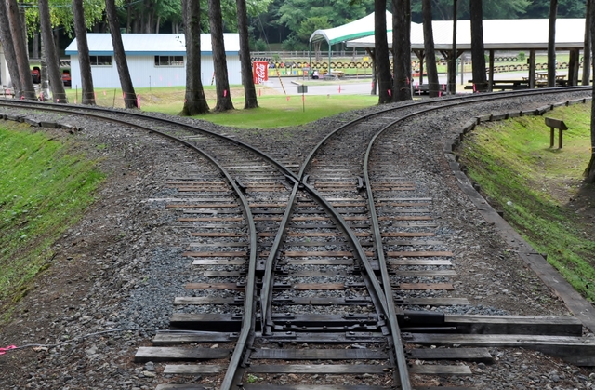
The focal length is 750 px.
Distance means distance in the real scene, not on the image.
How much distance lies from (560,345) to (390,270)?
2.06 meters

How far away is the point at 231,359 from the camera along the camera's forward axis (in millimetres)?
5512

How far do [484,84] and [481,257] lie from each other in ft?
94.2

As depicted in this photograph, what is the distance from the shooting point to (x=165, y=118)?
20.7 metres

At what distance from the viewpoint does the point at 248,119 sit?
2453 cm

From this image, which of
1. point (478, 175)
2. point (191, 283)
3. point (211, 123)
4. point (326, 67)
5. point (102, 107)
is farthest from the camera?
point (326, 67)

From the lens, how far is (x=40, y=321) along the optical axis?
6.78 metres

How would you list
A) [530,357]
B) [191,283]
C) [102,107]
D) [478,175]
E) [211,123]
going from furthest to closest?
[102,107] → [211,123] → [478,175] → [191,283] → [530,357]

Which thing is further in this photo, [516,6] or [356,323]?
[516,6]

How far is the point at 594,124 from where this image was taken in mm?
15086

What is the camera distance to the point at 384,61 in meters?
28.9

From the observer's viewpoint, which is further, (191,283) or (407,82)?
(407,82)

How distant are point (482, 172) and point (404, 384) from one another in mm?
11168

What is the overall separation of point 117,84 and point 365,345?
51.2 m

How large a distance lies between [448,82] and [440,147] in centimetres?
2208

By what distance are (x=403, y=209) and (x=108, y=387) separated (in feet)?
18.4

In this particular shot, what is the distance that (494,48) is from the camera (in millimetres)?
41625

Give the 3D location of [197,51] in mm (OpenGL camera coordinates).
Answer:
(-3510, 5028, -26312)

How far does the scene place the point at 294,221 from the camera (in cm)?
935

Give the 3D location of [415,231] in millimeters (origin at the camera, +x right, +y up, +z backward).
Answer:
(1421, -438, -9055)

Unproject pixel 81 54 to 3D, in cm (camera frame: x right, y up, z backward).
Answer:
(-876, 569, -3038)

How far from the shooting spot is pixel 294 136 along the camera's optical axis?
1723 cm
